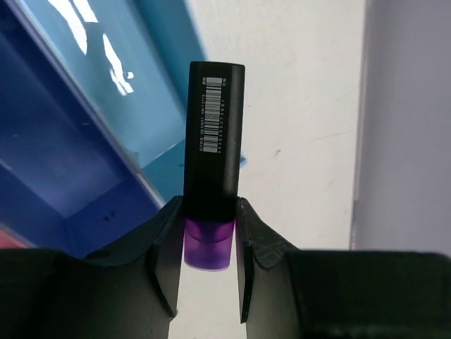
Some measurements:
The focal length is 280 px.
**I'm about to grab the purple-ended highlighter at pixel column 216, row 82. How wide is it?**
2.5 cm

**What's the camera depth reading for the purple-ended highlighter at pixel column 216, row 82?**
11.5 cm

**I need the length of the purple-ended highlighter at pixel column 216, row 82.**
9.8 cm

